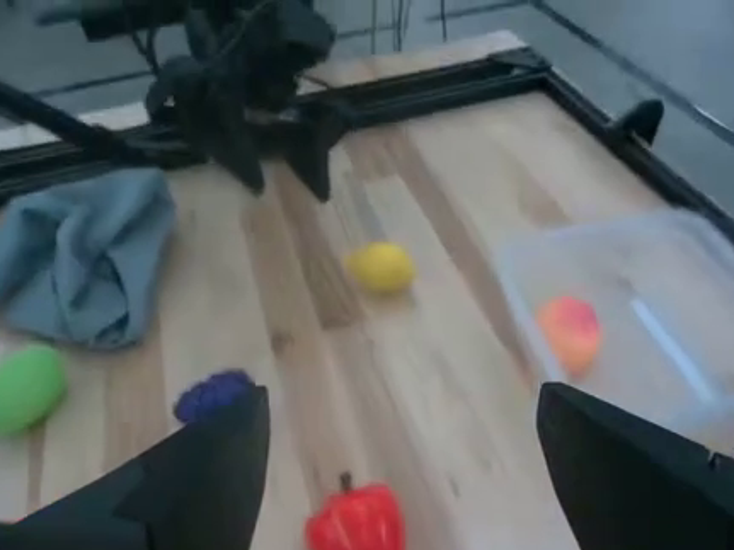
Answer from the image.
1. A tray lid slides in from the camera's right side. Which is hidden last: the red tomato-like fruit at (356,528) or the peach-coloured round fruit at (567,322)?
the red tomato-like fruit
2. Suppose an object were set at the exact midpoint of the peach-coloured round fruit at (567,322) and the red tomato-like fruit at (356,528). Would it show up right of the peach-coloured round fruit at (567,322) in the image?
no
